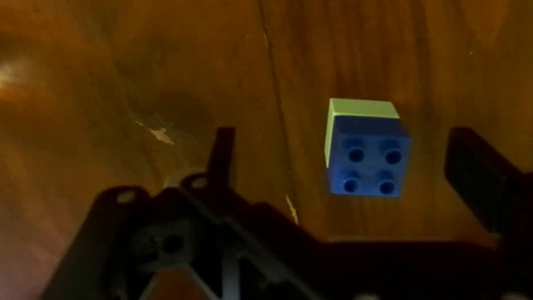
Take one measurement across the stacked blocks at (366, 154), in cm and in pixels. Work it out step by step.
Physical span ~ 4.8 cm
Edges: (364, 195), (370, 100)
Apparent span = sqrt((370 - 364)**2 + (195 - 100)**2) = 95 px
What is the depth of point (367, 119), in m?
0.200
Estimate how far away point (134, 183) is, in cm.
24.9
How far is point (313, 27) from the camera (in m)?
0.205
